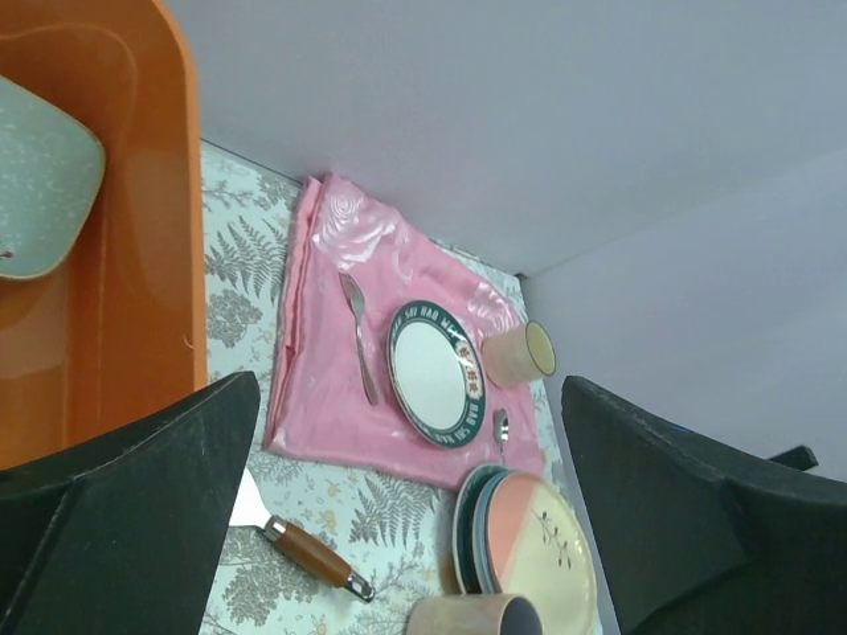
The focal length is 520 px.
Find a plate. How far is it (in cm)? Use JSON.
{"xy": [433, 363], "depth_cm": 70.1}
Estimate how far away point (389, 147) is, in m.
0.626
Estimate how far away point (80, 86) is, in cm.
36.8
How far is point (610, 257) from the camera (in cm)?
97.3
